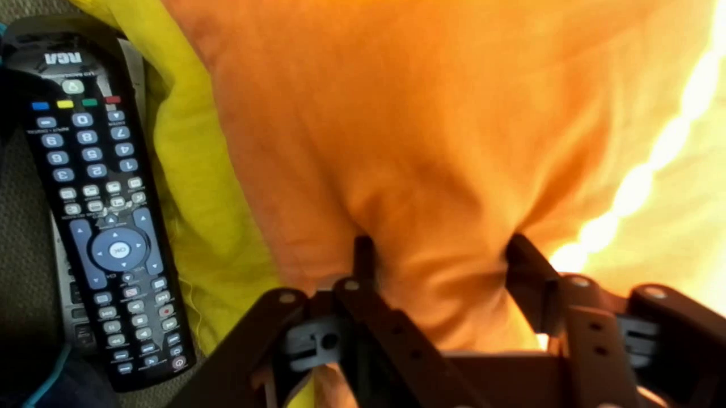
In this picture, how far from the camera is the pillow at (284, 102)? I need it in metres.
Answer:
0.145 m
Give me the range from the camera to the surface at (297, 40). I need it in metres.
Answer:
0.136 m
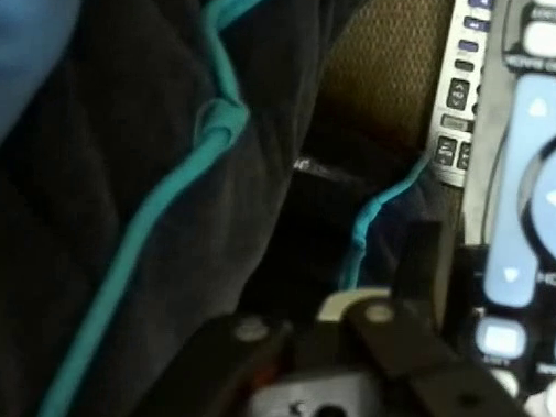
In this picture, how far from the camera is the surface at (449, 112)? I need it in metres.
Answer:
0.330 m
Give me the range from the camera to the slim silver remote at (467, 42). I need it in metres.
Answer:
0.311 m
